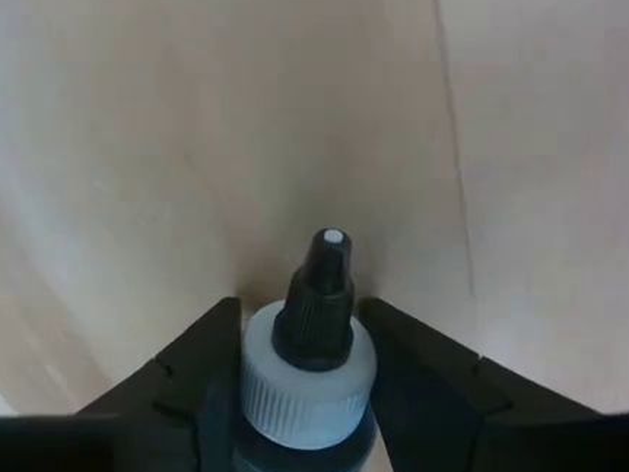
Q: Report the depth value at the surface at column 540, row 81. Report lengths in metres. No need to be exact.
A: Estimated at 0.09 metres.
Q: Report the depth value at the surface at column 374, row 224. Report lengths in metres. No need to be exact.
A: Estimated at 0.10 metres.
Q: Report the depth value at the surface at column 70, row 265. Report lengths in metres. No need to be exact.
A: Estimated at 0.10 metres.
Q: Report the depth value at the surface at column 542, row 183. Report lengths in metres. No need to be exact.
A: Estimated at 0.10 metres.
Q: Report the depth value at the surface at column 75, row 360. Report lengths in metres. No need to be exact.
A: Estimated at 0.12 metres.
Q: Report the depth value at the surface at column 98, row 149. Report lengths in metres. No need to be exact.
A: Estimated at 0.09 metres.
